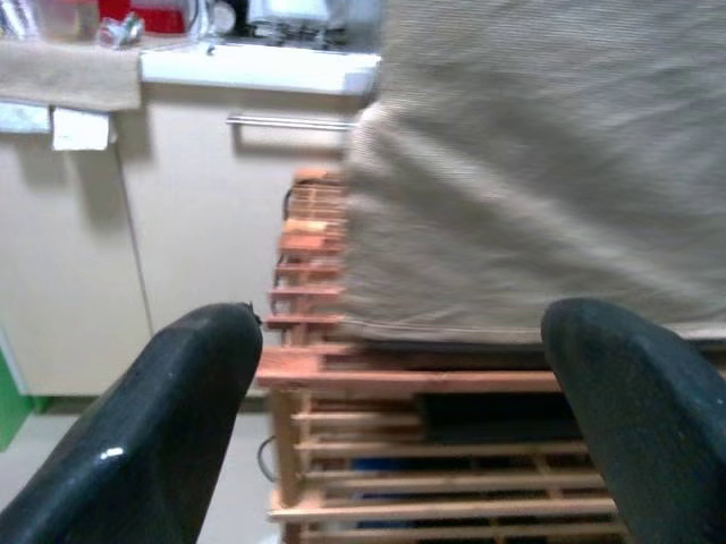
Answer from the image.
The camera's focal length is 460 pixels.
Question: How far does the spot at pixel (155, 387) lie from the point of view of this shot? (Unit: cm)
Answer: roughly 6.4 cm

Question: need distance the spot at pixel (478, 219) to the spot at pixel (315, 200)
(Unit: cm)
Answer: roughly 39.3 cm

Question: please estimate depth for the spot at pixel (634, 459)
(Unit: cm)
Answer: roughly 7.2 cm

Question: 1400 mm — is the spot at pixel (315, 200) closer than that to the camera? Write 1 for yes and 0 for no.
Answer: 1

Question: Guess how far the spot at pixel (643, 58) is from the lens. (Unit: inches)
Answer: roughly 9.6 in

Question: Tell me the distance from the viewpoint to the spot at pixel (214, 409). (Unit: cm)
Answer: roughly 7.6 cm

